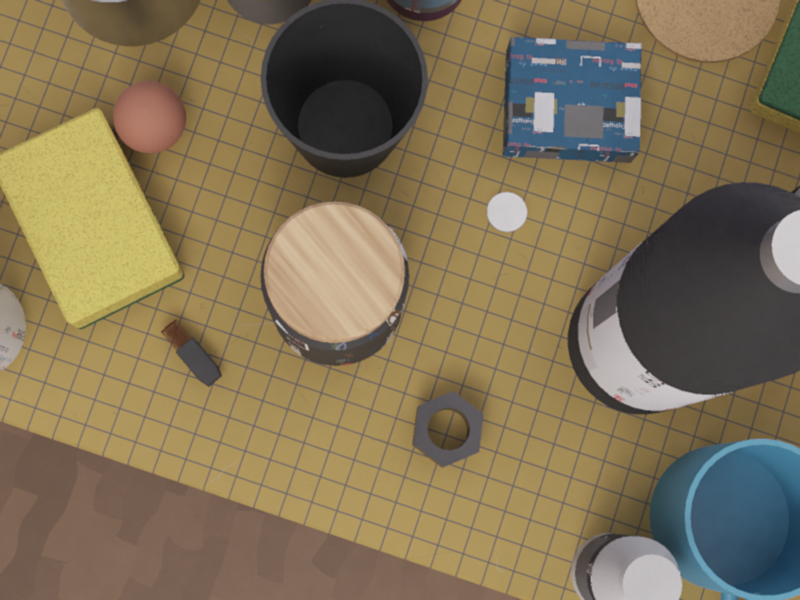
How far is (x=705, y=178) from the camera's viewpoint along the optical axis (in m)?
0.840

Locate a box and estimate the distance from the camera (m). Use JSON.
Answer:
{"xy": [572, 100], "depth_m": 0.815}

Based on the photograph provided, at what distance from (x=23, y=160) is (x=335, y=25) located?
0.653 ft

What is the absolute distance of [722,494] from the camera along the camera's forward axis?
808mm

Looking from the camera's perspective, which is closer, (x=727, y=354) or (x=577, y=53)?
(x=727, y=354)

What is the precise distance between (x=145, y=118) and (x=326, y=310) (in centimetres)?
17.7

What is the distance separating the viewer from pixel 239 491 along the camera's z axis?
0.802 metres

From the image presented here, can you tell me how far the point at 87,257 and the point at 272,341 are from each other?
11.9 cm

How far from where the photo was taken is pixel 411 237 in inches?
32.60

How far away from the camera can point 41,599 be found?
154.6 cm

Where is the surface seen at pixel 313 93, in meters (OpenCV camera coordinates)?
(-0.053, -0.126, 0.835)

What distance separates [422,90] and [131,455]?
0.274 metres

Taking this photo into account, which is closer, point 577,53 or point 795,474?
point 795,474

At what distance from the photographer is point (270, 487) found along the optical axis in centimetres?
80.3

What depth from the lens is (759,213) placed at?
1.827ft

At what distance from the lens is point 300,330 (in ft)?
2.315

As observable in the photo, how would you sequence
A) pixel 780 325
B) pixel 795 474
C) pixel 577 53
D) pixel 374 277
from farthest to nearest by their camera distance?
pixel 577 53 > pixel 795 474 > pixel 374 277 > pixel 780 325

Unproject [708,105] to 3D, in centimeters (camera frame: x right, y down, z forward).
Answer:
(19.1, -12.1, 84.7)

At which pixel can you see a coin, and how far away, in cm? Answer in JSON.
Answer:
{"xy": [506, 212], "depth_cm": 83.0}
